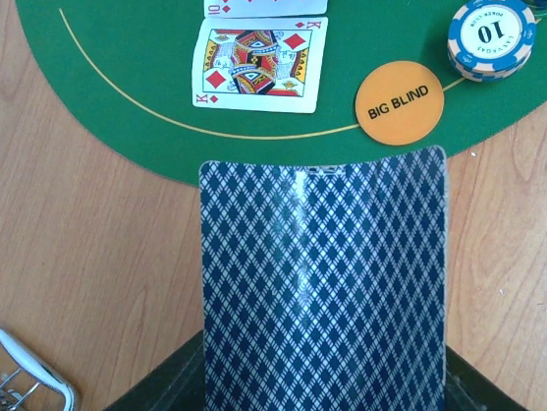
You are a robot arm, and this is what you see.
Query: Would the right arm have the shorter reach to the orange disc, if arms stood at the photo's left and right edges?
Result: yes
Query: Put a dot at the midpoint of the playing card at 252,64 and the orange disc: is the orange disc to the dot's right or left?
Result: right
